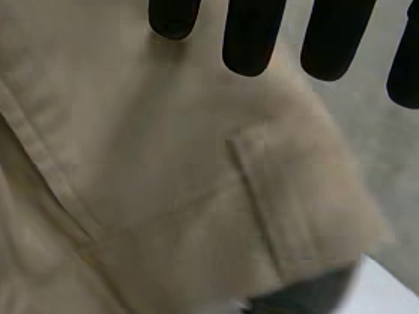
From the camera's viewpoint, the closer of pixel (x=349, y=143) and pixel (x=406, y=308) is pixel (x=406, y=308).
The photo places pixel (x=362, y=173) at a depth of 57.8 cm.
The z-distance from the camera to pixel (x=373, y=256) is 56.8 cm.
